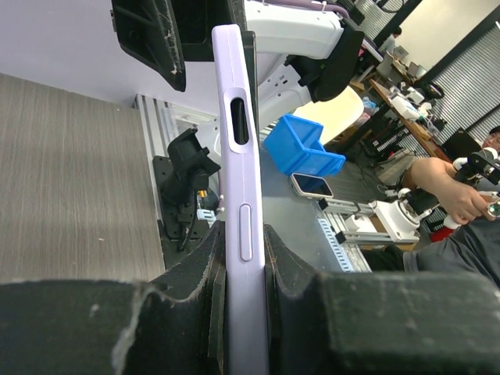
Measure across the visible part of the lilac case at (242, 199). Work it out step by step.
True span ≈ 1.2 cm
Edges: (224, 200), (261, 199)
Apparent span = √((261 − 224)² + (200 − 199)²) = 37 px
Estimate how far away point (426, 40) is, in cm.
404.8
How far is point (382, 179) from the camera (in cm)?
382.1
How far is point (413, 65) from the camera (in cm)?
426.8
